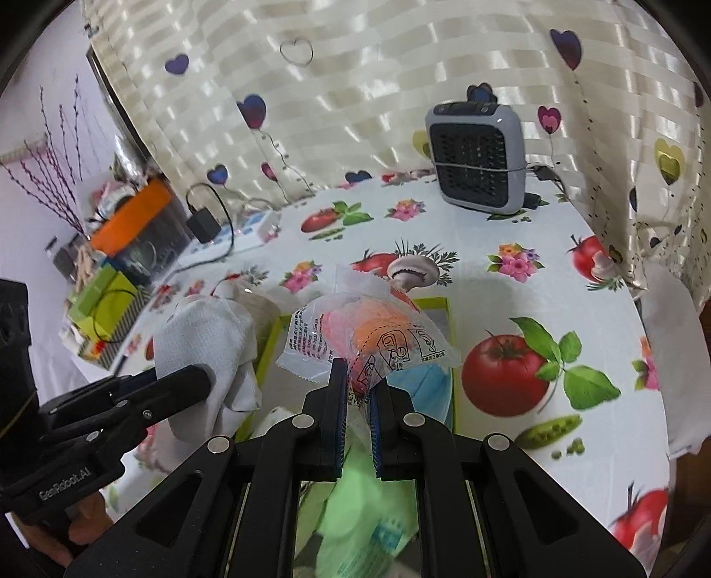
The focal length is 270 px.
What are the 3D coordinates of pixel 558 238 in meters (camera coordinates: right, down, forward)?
(0.222, -0.065, 0.230)

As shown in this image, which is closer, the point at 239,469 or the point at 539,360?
the point at 239,469

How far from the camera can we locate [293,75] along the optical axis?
11.80 inches

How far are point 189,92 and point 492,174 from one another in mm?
530

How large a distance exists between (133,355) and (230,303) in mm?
434

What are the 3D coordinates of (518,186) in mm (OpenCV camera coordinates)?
(179, -121, 239)

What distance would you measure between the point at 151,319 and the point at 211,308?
453mm

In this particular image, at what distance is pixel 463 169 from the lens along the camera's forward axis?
0.268m

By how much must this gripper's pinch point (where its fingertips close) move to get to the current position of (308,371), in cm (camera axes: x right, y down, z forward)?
(-2.4, 0.1, 0.6)

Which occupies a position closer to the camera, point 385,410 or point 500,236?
point 385,410

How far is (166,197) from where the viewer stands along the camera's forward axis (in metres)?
0.544

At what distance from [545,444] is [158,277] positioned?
78.6cm

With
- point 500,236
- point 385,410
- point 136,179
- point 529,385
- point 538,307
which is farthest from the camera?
point 136,179

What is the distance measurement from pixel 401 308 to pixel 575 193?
0.461 m

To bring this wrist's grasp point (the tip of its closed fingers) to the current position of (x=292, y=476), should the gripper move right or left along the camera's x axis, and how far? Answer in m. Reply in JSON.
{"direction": "left", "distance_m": 0.016}

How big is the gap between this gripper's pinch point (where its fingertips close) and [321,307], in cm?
3.7

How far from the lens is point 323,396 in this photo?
0.092 m

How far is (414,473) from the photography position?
6.5cm

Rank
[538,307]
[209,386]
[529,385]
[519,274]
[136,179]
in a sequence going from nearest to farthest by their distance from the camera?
1. [209,386]
2. [529,385]
3. [538,307]
4. [519,274]
5. [136,179]

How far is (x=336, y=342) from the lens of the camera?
12.4 centimetres

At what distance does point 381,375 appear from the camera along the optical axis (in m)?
0.106

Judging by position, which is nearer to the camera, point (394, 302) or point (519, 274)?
point (394, 302)

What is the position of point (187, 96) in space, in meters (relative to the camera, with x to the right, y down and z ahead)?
(-0.315, -0.382, 0.337)

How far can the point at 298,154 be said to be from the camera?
42.9 centimetres

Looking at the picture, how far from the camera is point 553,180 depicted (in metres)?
0.298

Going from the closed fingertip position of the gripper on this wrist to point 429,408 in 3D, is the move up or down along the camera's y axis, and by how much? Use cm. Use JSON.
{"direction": "down", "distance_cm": 2.6}

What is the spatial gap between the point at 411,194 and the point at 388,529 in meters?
0.402
